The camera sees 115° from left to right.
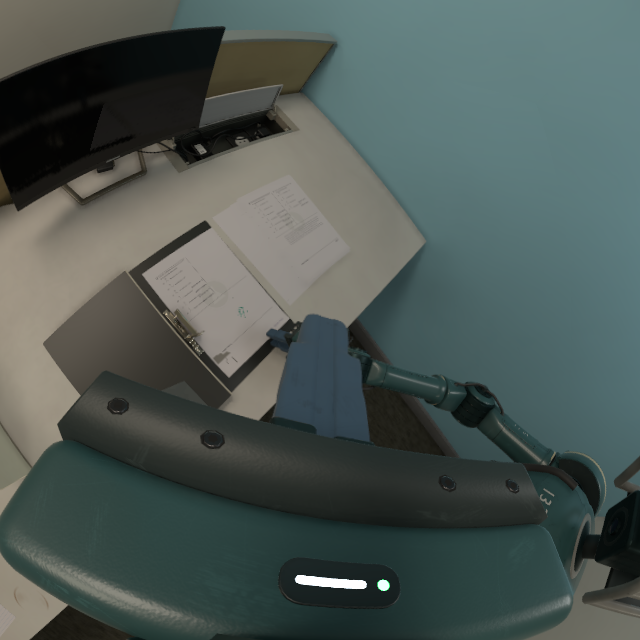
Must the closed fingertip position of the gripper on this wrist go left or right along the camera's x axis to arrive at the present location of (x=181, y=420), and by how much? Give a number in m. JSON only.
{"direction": "left", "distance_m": 0.028}

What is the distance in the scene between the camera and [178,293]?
65.1 centimetres

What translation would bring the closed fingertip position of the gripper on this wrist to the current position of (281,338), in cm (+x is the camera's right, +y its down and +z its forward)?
(-8.2, 3.2, 51.8)

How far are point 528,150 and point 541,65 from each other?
0.278 metres

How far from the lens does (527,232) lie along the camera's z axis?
0.890 m

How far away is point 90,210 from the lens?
0.577m

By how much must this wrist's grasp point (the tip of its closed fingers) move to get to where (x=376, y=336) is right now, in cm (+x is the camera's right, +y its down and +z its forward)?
(30.7, 8.3, 156.9)

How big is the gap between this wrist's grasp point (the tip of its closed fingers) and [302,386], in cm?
5.7

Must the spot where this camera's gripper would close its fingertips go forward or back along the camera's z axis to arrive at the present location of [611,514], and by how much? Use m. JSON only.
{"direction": "forward", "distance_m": 0.083}

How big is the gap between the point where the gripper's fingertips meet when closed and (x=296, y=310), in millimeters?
647

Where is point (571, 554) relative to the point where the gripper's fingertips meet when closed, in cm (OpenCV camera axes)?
(32.5, 29.7, 8.9)

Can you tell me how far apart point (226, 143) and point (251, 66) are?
27.2cm

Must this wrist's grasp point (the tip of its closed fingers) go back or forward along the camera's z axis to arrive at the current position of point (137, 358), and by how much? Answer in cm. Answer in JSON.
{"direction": "forward", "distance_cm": 41.0}

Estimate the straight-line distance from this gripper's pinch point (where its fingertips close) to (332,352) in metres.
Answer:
0.031

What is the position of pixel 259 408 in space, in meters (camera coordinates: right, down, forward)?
(-0.134, 0.196, 0.682)

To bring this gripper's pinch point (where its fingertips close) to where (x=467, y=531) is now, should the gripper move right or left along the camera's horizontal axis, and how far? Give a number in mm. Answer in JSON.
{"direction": "right", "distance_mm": 29}

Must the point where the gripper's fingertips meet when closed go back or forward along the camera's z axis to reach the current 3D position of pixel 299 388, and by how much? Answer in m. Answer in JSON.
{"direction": "back", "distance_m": 0.056}

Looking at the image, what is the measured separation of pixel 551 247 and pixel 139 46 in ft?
4.012

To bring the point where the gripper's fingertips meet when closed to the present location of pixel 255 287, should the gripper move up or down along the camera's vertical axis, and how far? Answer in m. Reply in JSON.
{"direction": "up", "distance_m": 0.085}

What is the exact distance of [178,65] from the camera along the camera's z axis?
448 mm
